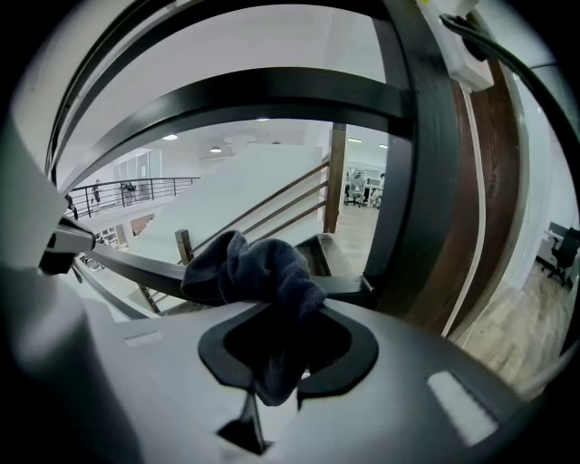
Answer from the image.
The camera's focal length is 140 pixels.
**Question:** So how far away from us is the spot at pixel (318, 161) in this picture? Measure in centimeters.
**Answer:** about 137.4 centimeters

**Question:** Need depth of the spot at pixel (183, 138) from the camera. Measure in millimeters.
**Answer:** about 4430 millimeters

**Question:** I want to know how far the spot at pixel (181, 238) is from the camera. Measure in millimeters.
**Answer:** about 1595 millimeters

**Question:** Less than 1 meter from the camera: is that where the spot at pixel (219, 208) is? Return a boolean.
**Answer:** false

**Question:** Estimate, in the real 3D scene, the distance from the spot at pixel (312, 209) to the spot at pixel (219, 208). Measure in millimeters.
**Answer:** about 1110 millimeters

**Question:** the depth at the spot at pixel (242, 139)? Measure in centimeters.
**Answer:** about 499.6 centimeters

